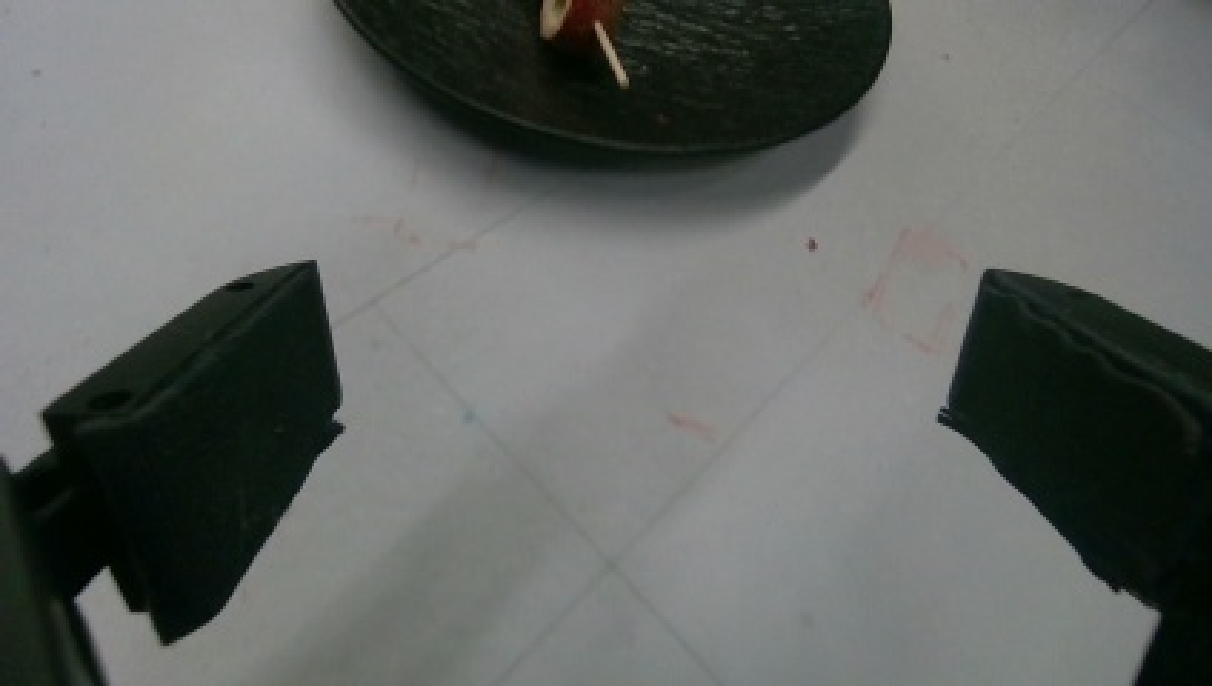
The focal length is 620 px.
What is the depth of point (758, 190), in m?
0.210
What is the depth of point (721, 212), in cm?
20.2
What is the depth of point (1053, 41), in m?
0.287
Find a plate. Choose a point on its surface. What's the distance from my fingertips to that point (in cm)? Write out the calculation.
Where the fingertips would meet: at (633, 316), depth ≈ 10.8 cm
Plate: at (750, 70), depth ≈ 22.0 cm
Ahead = object depth - fingertip depth = 22.0 - 10.8 = 11.2 cm
Right of the fingertips ≈ 4.7 cm
Down from the fingertips ≈ -9.3 cm
Total distance = sqrt(ahead^2 + right^2 + down^2) = sqrt(11.2^2 + 4.7^2 + (-9.3)^2) = 15.3 cm
